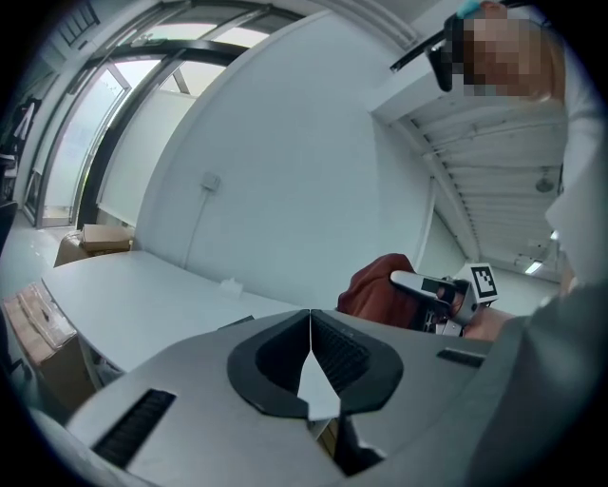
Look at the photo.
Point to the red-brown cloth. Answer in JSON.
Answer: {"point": [379, 286]}
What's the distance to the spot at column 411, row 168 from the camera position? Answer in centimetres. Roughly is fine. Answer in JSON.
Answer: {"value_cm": 123}
